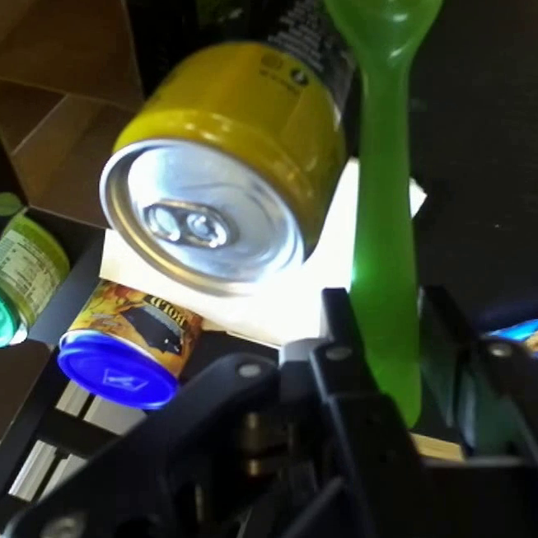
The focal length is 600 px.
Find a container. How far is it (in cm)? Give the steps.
Location: (126, 346)
Endpoints: (73, 323), (181, 369)
Span in pixels = √((181 - 73)² + (369 - 323)²) = 117 px
True span ≈ 7.6 cm
Depth = focal length × true span / span in pixels = 600 × 7.6 / 117 = 39.0 cm
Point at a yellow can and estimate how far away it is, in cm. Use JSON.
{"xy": [225, 166], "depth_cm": 13.5}
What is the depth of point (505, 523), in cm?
8.4
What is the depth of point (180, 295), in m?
0.413
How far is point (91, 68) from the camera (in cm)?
16.9
